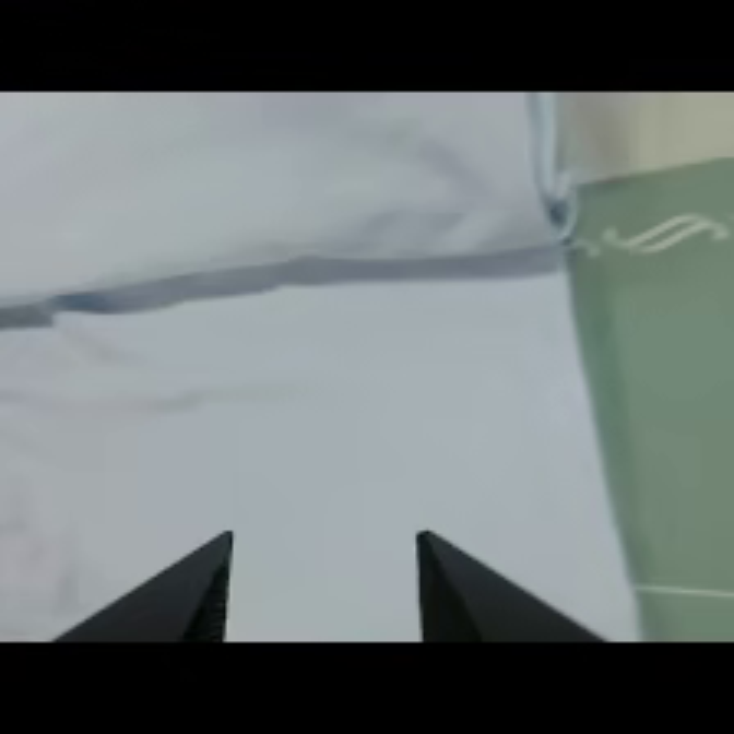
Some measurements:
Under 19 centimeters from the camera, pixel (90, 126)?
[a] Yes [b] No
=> b
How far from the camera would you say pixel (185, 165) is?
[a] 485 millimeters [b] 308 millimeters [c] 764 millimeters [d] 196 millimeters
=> b
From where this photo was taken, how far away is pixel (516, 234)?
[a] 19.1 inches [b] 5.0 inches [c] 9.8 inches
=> c
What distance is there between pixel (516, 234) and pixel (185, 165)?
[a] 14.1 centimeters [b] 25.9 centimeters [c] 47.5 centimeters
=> a
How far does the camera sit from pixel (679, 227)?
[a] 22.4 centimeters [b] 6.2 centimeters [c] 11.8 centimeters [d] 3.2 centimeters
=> a
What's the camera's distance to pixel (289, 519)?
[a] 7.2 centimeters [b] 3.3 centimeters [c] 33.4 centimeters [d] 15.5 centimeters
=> c
